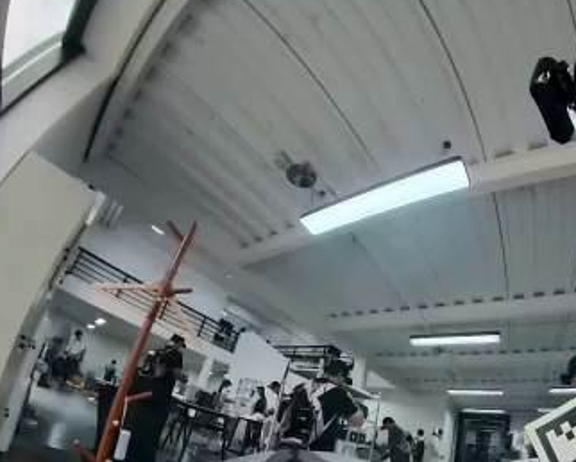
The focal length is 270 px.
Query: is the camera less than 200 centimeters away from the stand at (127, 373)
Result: Yes
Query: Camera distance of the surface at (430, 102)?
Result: 155 centimeters
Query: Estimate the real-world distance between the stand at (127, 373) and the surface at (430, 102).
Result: 200 centimeters
